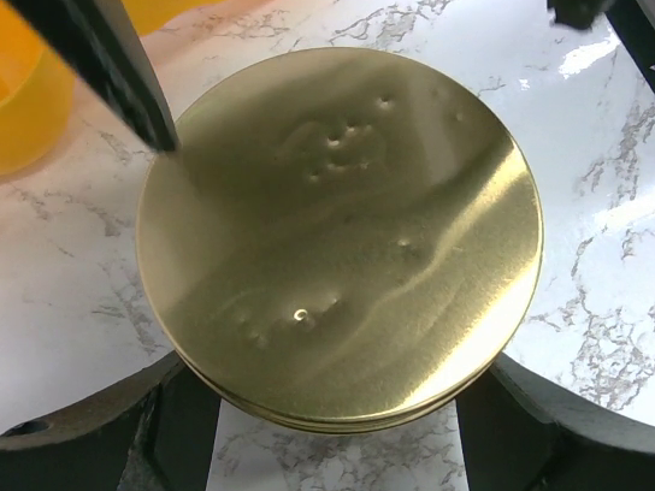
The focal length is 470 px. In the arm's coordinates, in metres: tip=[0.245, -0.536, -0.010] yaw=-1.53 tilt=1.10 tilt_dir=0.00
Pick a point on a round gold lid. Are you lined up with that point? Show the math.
Round gold lid: at (341, 229)
Where the gripper would land if it went straight down: (338, 341)
Error right in the image ≈ -0.002 m
Error up in the image ≈ 0.016 m
Image right, in the arm's axes = (cos(yaw), sin(yaw)) = (cos(-1.53), sin(-1.53)) = (0.041, -0.999)
Image up, in the arm's axes = (-sin(yaw), cos(yaw)) = (0.999, 0.041)
Move = error right × image right + error up × image up = -0.002 × (0.041, -0.999) + 0.016 × (0.999, 0.041) = (0.016, 0.003) m
Goal = tip + move = (0.245, -0.536) + (0.016, 0.003) = (0.261, -0.533) m
Distance to move = √(0.016² + 0.003²) = 0.016 m
Lined up (within 0.02 m)? 0.016 < 0.02, so yes
